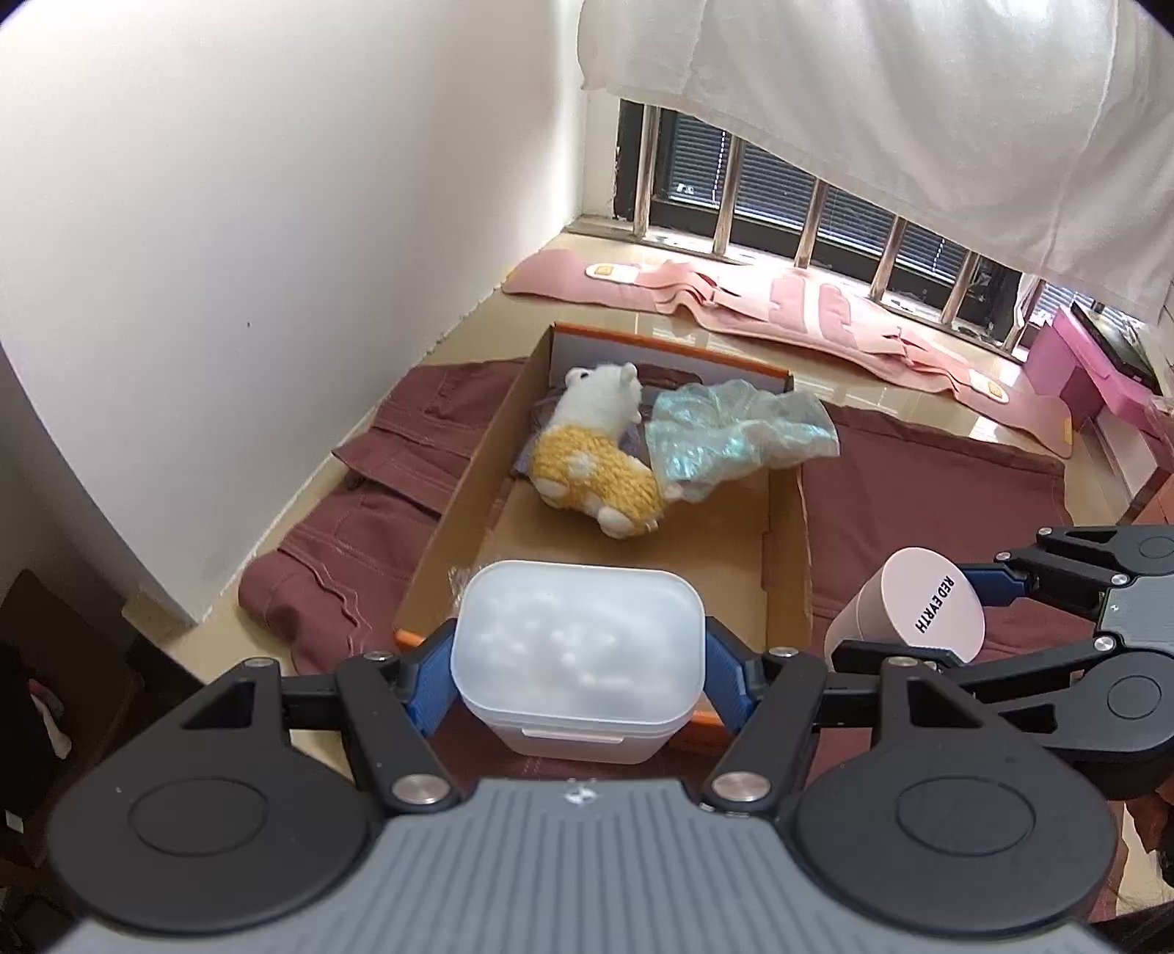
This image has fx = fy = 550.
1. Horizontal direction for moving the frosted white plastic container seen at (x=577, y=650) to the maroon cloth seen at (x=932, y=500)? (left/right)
right
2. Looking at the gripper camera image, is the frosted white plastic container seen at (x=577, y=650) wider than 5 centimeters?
yes
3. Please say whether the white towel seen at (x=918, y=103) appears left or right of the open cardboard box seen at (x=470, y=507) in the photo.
right
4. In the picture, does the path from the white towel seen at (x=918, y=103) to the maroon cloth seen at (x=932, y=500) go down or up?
down
